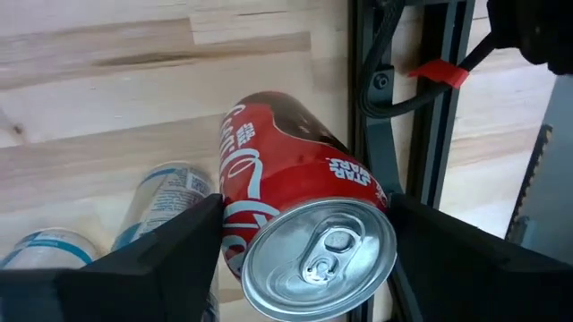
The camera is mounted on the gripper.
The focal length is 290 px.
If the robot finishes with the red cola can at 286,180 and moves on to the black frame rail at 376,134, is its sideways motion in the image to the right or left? Right
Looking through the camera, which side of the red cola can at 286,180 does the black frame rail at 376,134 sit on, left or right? Right
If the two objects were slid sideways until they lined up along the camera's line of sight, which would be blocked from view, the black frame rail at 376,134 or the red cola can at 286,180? The black frame rail
